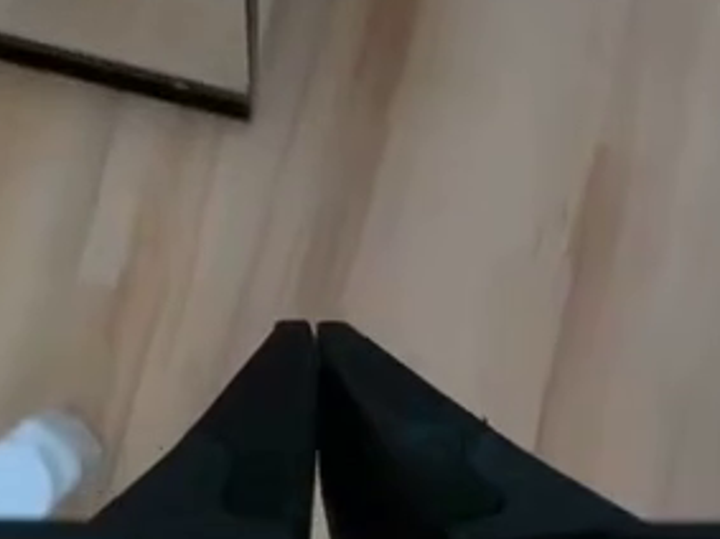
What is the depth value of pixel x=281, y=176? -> 437 mm.
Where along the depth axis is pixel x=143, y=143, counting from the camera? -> 429 mm.
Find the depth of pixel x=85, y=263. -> 420 mm.
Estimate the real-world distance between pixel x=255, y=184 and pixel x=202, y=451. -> 373 mm.
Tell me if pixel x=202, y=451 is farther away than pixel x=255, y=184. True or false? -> False.
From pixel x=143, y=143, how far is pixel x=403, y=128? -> 140 mm.
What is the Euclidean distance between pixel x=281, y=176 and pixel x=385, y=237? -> 64 mm.
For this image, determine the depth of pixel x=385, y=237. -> 443 mm.
